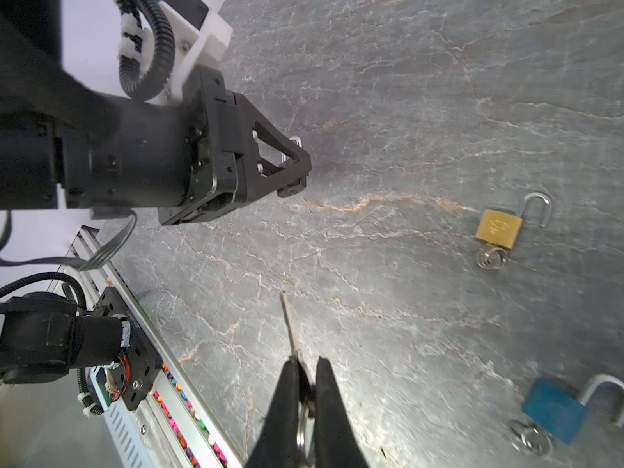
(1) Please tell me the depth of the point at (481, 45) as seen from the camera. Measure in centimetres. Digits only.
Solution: 26.4
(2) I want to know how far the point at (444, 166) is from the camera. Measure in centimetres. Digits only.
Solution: 25.0
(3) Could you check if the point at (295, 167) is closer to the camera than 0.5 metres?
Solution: yes
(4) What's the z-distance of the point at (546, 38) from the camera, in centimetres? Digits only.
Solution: 23.8
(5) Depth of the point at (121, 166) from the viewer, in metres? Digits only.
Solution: 0.122
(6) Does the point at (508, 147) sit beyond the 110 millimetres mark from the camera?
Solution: yes
